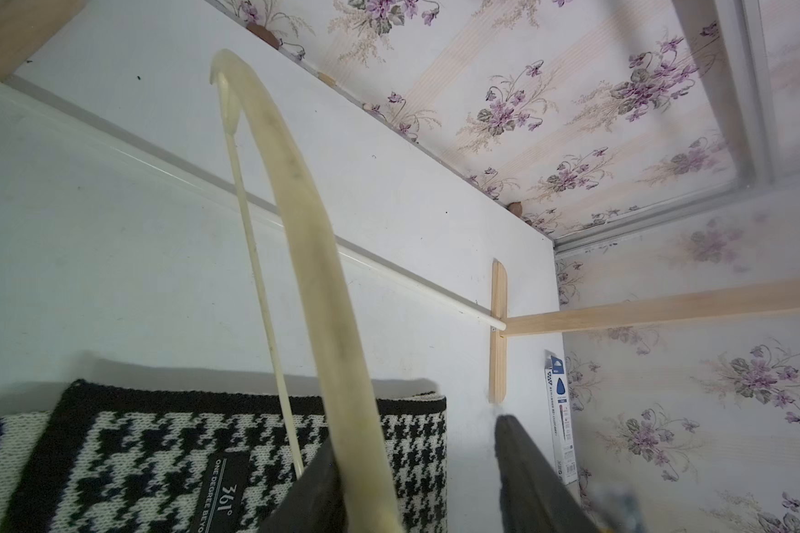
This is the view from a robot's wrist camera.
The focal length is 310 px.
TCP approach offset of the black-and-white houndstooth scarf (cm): 6.5
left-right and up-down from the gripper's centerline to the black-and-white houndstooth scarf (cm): left 20.0 / down 11.0
